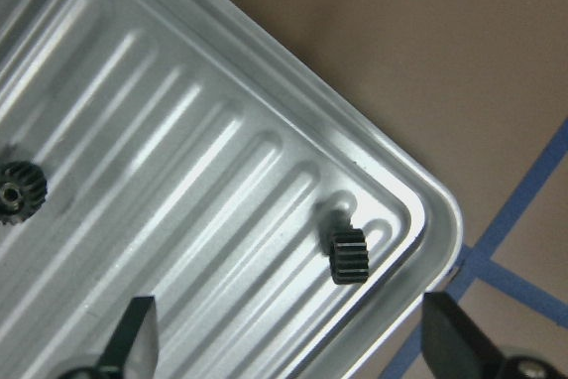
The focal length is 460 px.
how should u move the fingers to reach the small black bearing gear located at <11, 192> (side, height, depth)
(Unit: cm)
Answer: 11.9 left, 2.9 up, 4.8 forward
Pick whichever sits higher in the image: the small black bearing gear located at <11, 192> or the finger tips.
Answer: the small black bearing gear located at <11, 192>
